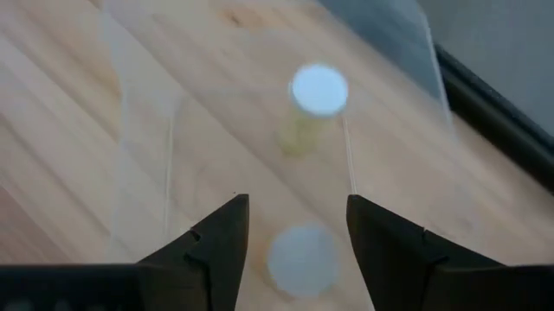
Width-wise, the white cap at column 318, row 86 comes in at 2.6 centimeters.
